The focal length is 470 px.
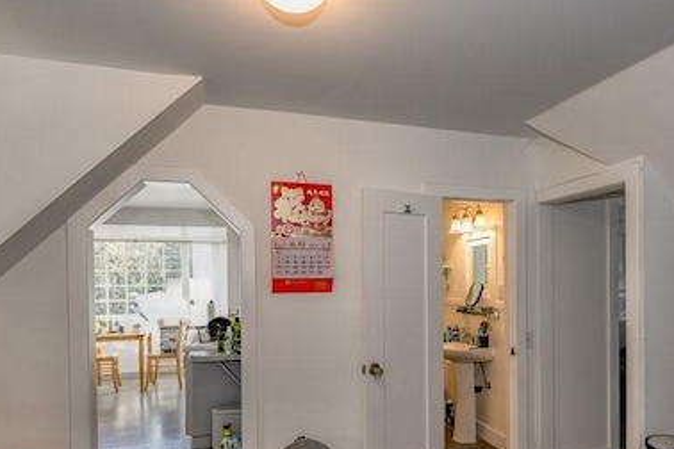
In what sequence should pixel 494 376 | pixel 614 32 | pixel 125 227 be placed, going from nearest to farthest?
pixel 614 32 → pixel 494 376 → pixel 125 227

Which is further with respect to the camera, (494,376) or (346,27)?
(494,376)

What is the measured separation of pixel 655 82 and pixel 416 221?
58.0 inches

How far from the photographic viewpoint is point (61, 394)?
8.27ft

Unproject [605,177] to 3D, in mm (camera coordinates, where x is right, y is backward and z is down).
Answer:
(1641, -2786, -280)

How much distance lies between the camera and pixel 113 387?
668cm

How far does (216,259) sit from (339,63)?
6263 mm

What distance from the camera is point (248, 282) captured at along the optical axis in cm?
286

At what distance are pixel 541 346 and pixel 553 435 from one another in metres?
0.68

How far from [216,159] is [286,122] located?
0.48 metres

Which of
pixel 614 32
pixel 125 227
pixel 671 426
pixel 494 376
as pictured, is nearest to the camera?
pixel 614 32

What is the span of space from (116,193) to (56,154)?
472 mm

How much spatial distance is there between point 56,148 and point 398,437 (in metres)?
2.39

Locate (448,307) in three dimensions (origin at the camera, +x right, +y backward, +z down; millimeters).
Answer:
(1137, -4605, 849)

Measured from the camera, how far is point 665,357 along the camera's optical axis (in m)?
2.46

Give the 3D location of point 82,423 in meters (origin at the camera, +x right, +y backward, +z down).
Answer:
(-1.34, -2.53, 1.07)

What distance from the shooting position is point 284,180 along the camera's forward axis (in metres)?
2.99

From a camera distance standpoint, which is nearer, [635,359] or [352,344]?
[635,359]

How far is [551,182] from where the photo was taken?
10.8 ft

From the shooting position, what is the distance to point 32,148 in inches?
89.4

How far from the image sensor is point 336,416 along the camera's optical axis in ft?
9.44

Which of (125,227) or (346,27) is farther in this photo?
(125,227)

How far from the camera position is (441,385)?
302 cm
